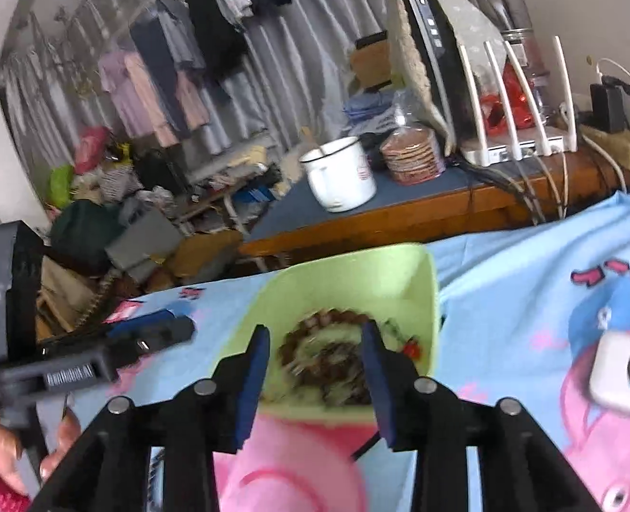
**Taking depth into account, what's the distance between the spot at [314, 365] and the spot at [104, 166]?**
261.7 cm

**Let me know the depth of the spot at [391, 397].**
7.6 cm

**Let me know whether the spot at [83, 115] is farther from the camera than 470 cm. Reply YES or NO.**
NO

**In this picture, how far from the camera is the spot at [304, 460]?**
17.3 cm

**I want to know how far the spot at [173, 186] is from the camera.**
209.2 cm

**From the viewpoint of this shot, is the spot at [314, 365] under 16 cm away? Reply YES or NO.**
NO

